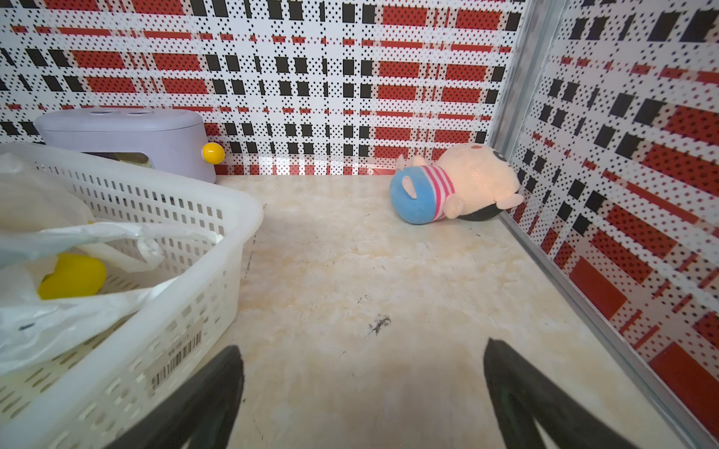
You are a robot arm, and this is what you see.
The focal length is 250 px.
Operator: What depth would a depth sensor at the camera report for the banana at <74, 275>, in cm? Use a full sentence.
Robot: The z-distance from the camera to the banana at <74, 275> is 19.6 centimeters.
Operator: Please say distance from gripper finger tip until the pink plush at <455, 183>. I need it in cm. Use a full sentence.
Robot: The straight-line distance between the gripper tips and the pink plush at <455, 183> is 28.6 centimeters.
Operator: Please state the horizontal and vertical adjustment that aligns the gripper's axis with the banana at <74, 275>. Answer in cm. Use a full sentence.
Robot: The gripper should go 22.5 centimeters to the left and 3.5 centimeters down.
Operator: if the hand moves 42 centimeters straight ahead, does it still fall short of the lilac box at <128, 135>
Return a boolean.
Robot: False
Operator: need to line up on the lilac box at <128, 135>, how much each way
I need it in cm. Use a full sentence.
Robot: In its own frame, the gripper should go toward the lilac box at <128, 135> by 31.7 centimeters to the left and 3.3 centimeters up.
